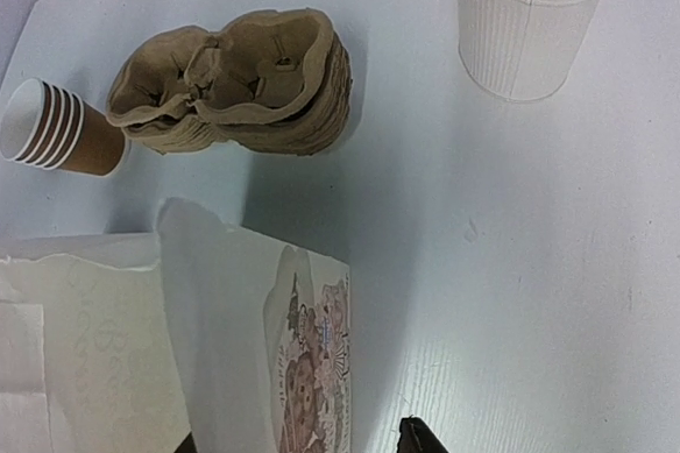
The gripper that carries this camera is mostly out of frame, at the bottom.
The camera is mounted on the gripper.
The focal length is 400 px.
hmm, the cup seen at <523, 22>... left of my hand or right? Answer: Right
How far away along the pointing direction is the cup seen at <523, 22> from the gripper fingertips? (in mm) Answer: 181 mm
